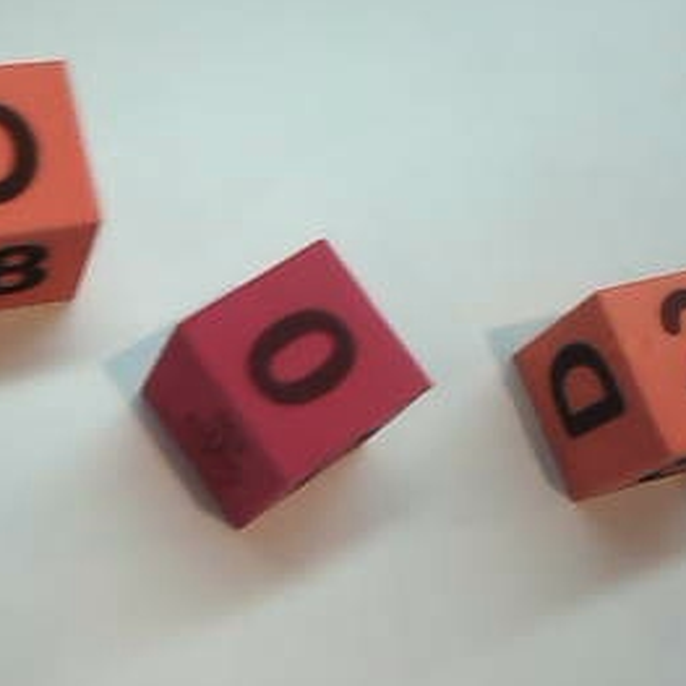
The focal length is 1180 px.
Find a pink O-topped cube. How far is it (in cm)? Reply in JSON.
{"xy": [277, 376], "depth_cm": 30.3}
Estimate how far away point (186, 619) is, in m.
0.324
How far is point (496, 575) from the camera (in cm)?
34.8
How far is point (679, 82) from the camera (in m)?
0.440
